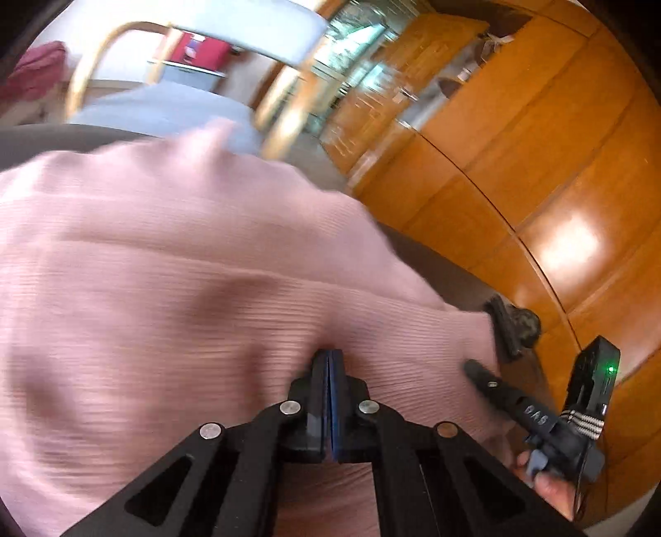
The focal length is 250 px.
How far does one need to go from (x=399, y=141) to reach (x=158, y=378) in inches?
63.56

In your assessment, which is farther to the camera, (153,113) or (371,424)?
(153,113)

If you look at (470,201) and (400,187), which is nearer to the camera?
(470,201)

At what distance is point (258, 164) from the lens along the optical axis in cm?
18.3

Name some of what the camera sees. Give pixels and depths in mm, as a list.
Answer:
- pink knit sweater (165, 269): 94 mm

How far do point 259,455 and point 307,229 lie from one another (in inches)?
5.62

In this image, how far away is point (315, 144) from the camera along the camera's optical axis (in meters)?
2.21

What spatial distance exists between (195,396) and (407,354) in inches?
5.07

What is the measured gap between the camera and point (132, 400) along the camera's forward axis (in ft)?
0.21

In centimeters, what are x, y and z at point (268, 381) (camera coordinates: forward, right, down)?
(9.9, -2.4, 3.9)

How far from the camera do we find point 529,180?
0.76 metres

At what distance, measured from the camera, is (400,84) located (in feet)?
5.13

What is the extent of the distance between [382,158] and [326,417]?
5.295ft

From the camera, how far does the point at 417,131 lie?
120.0 centimetres

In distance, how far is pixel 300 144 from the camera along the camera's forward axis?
6.500ft

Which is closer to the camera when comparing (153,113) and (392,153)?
(153,113)

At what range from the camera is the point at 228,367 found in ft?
0.30

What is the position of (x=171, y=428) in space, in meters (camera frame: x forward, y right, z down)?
(0.068, -0.056, 0.050)
